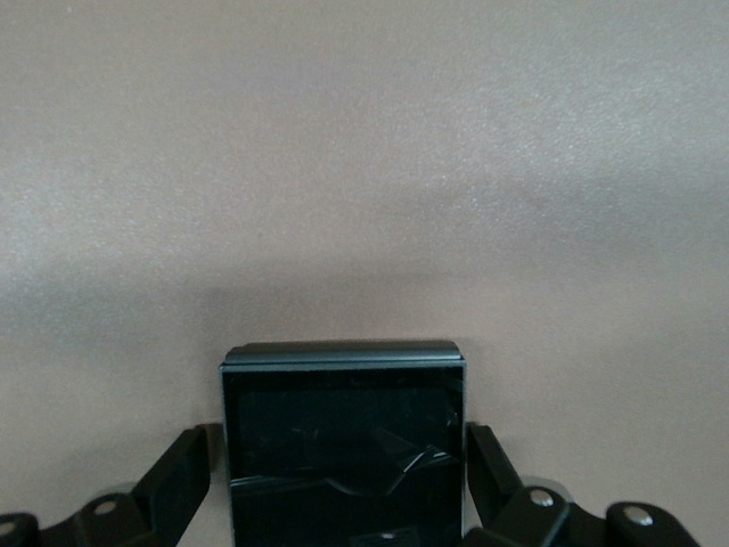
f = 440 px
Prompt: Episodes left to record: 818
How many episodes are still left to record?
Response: There are 818 episodes left to record.

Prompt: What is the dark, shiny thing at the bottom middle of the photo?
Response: It is a boxy black object with a glossy, screen-like front that has wrinkled clear film on it.

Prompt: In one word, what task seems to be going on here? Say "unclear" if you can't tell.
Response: Unclear

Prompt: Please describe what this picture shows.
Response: A boxy, glossy black object sits between two black gripper arms in front of a plain greyish-beige surface.

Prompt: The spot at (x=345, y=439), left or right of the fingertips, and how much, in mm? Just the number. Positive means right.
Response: +4

